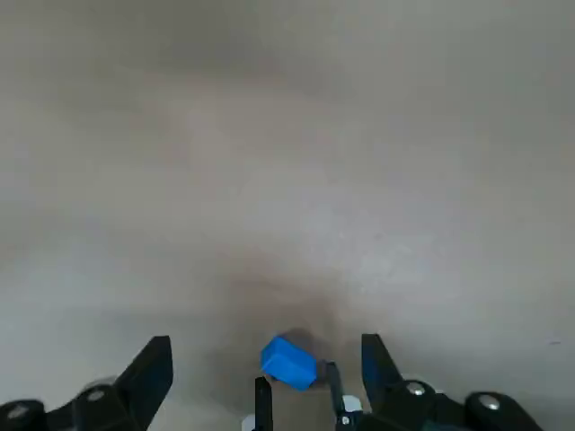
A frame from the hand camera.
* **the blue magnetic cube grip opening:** 3 cm
